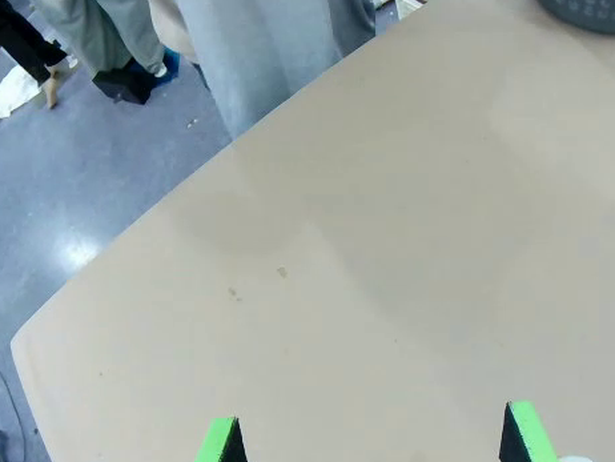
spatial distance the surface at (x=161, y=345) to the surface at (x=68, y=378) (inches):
5.7
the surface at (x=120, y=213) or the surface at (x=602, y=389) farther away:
surface at (x=120, y=213)
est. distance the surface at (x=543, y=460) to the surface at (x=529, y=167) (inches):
17.2
